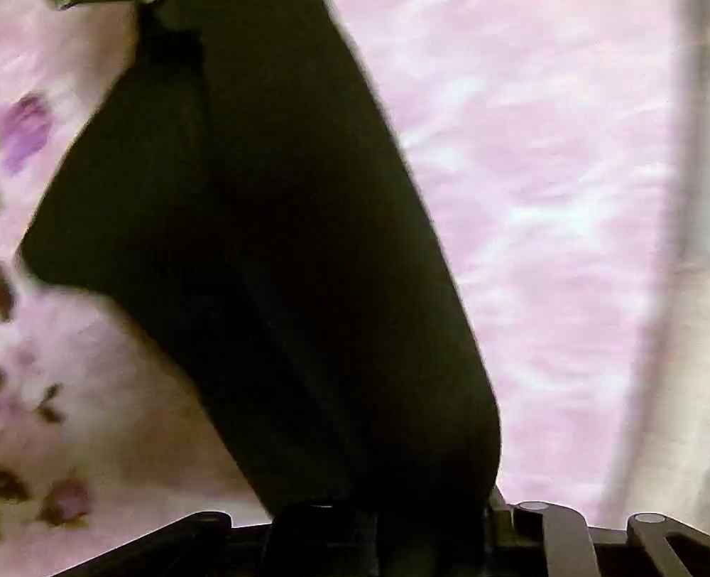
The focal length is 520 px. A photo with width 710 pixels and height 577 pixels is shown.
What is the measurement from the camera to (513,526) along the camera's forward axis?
8.9cm

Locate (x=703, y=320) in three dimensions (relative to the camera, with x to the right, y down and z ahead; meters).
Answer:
(0.257, 0.017, 0.330)

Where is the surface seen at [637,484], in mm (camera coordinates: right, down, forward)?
(221, 151, 350)

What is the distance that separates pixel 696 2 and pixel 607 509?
442 mm

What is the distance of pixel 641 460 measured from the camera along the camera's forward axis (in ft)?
1.156

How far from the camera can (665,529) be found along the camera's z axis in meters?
0.072

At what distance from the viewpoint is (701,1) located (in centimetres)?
32.8

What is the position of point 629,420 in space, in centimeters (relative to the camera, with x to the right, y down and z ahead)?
(21.8, 10.2, 37.0)

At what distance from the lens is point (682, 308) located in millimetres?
342

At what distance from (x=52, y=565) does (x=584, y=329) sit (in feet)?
1.378

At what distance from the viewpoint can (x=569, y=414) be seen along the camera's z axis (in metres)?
0.364

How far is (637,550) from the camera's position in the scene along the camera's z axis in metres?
0.069

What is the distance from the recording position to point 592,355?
1.221ft

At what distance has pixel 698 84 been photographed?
0.337 meters
